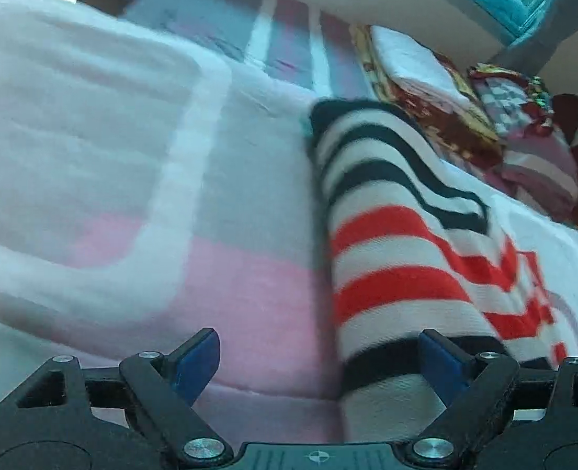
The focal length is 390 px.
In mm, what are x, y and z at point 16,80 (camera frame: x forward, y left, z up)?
(179, 167, 93)

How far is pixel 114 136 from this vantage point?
0.193 m

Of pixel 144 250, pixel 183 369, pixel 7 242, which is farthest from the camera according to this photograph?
pixel 144 250

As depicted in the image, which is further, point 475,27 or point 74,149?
point 475,27

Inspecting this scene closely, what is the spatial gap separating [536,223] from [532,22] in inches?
70.18

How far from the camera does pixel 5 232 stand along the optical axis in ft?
0.438

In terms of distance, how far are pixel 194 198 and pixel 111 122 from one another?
6.8cm

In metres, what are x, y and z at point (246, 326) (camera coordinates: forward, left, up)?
(0.170, 0.019, -0.041)

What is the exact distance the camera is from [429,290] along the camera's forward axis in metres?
0.163

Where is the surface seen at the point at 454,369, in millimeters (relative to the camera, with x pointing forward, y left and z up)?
(102, -48, -40)

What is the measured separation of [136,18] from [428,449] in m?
0.960

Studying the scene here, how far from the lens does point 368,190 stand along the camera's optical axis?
0.680 ft

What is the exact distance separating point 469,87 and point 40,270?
1.740 meters

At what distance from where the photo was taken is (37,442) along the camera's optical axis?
5.6cm

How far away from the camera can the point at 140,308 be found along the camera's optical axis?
0.150m

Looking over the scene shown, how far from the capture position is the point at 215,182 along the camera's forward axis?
0.689 feet

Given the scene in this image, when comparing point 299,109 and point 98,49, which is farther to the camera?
point 299,109

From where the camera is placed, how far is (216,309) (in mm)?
168

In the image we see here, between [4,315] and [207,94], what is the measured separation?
0.190 m

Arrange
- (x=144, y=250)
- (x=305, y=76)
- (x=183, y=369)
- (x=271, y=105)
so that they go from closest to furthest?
(x=183, y=369)
(x=144, y=250)
(x=271, y=105)
(x=305, y=76)

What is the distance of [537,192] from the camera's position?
129.0 cm

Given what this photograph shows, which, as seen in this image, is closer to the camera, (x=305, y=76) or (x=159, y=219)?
(x=159, y=219)

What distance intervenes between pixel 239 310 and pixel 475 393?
0.384 ft
